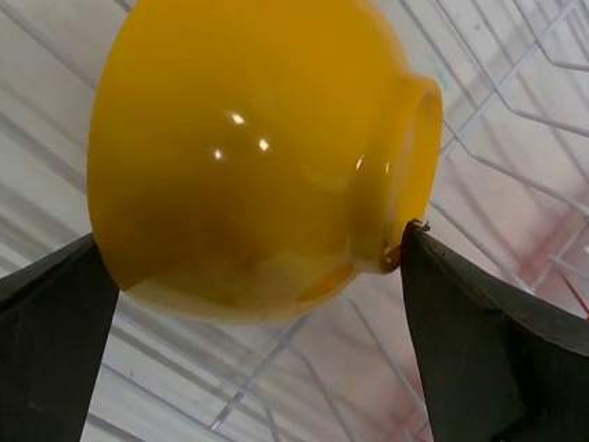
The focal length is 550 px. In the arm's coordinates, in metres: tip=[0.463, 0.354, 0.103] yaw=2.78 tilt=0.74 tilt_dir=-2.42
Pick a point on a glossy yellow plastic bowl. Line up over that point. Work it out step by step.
Glossy yellow plastic bowl: at (265, 135)
Going straight down, the gripper lands at: (259, 240)
Gap right in the picture ≈ -0.010 m
Gap up in the picture ≈ 0.035 m
Picture right, in the arm's axes = (cos(yaw), sin(yaw)) = (cos(2.78), sin(2.78)) = (-0.935, 0.354)
Picture up, in the arm's axes = (-sin(yaw), cos(yaw)) = (-0.354, -0.935)
Move = gap right × picture right + gap up × picture up = -0.010 × (-0.935, 0.354) + 0.035 × (-0.354, -0.935) = (-0.003, -0.036) m
Goal = tip + move = (0.463, 0.354) + (-0.003, -0.036) = (0.460, 0.318) m
Distance to move = √((-0.003)² + (-0.036)²) = 0.036 m
Lined up to begin with (within 0.02 m)? 0.036 ≥ 0.02, so no
